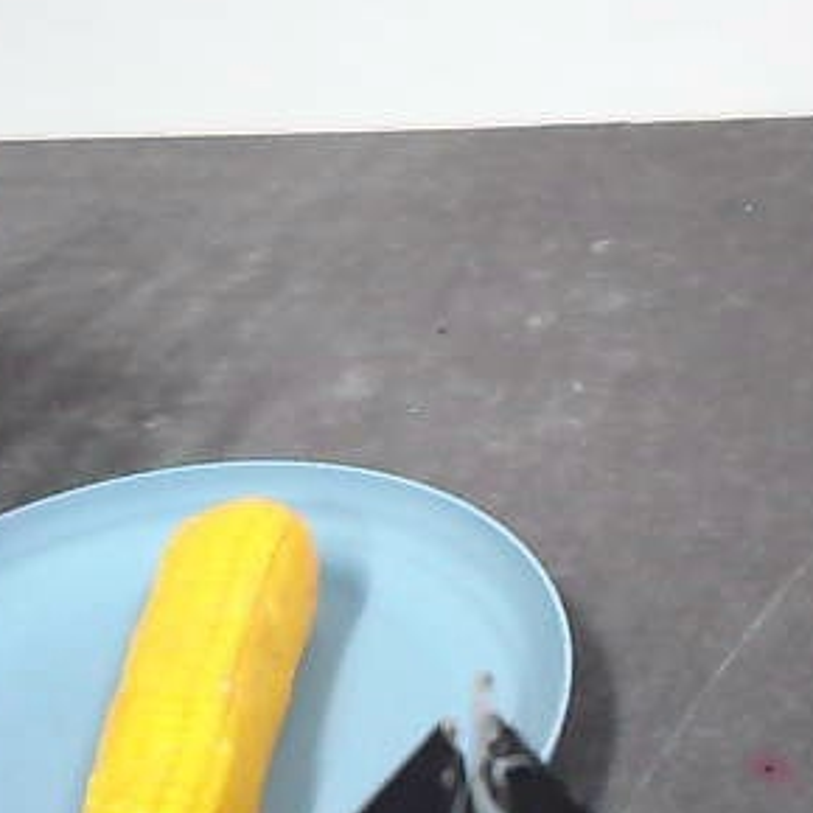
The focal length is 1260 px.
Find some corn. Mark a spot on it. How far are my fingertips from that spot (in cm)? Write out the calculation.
Where the fingertips would meet: pixel (472, 752), depth ≈ 13.4 cm
Corn: pixel (192, 724), depth ≈ 26.9 cm
Ahead = object depth − fingertip depth = 26.9 − 13.4 = 13.5 cm
Right of the fingertips ≈ -6.0 cm
Down from the fingertips ≈ 2.0 cm
Straight-line distance = √(ahead² + right² + down²) = √(13.5² + (-6.0)² + 2.0²) = 14.9 cm
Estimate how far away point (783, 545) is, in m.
0.372
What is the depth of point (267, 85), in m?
0.779
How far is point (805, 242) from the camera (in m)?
0.568
